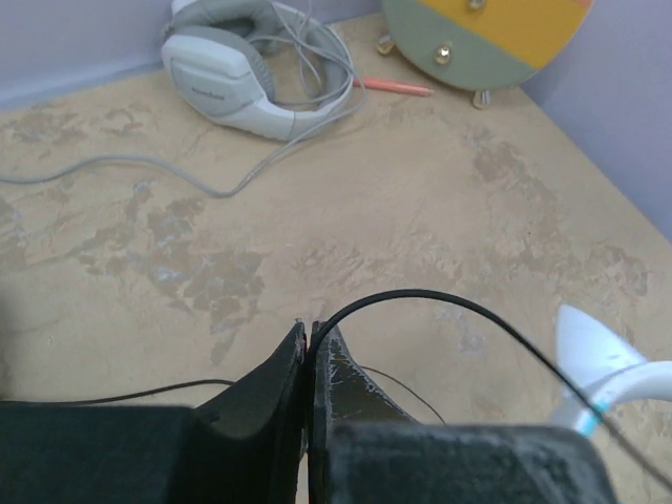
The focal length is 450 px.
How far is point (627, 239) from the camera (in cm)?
58.5
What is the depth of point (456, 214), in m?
0.53
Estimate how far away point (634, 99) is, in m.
0.60
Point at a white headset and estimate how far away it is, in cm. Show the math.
Pixel: (223, 97)
Edges: (165, 40), (349, 91)
Size in pixels = sqrt((349 - 165)^2 + (91 - 40)^2) = 191 px
Physical size ≈ 19.8 cm
Depth = focal length * physical size / size in pixels = 450 * 19.8 / 191 = 46.6 cm
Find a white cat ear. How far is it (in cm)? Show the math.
Pixel: (593, 352)
Edges: (569, 376), (608, 328)
Size in pixels = sqrt((608 - 569)^2 + (376 - 328)^2) = 62 px
Physical size ≈ 3.1 cm
Depth = focal length * physical size / size in pixels = 450 * 3.1 / 62 = 22.5 cm
